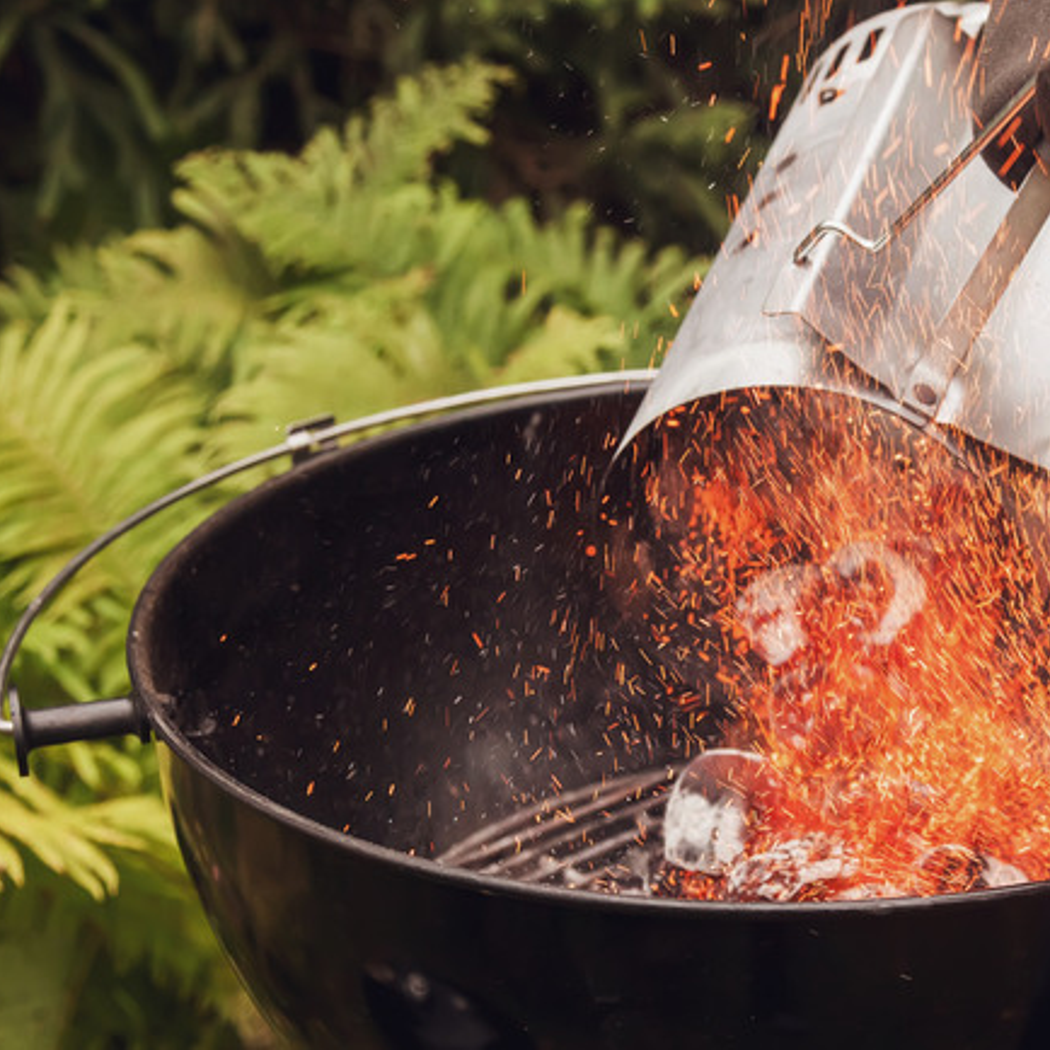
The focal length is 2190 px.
Q: What distance separates the fern frond seen at (x=344, y=177) from the glowing charcoal seen at (x=712, y=811)? A rough figure will do. Tell me briefly.
A: Close to 583 millimetres.
Q: Estimate the distance between the camera and the fern frond seen at (x=344, y=177). A rough figure will do. Tell me briefly.
A: About 1340 millimetres from the camera.
Q: Width of the glowing charcoal seen at (x=712, y=811) greater than 70 millimetres? Write 1 for yes and 0 for no.
A: 0
